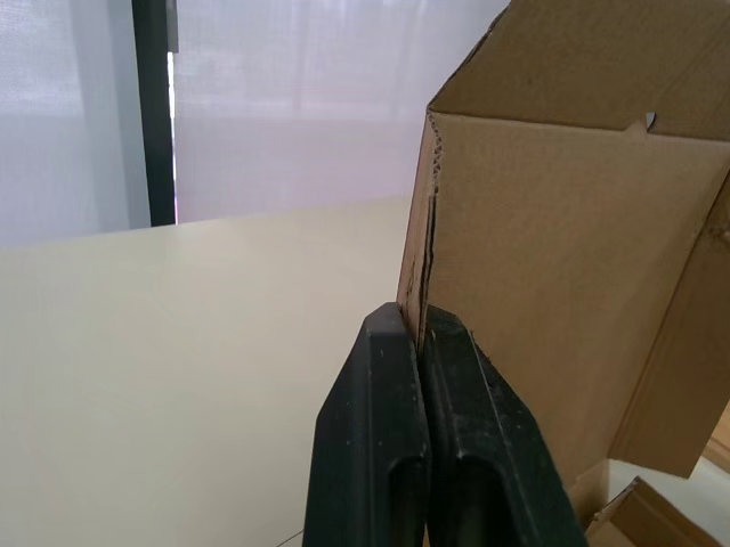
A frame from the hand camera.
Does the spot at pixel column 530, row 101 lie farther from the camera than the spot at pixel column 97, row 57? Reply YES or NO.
NO
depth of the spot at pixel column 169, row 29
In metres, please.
0.559 m
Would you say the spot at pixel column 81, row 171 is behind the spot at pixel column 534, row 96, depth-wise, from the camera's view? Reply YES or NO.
YES
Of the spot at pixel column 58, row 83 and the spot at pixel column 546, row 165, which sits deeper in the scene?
the spot at pixel column 58, row 83
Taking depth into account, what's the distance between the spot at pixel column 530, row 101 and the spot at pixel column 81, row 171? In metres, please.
0.631 m
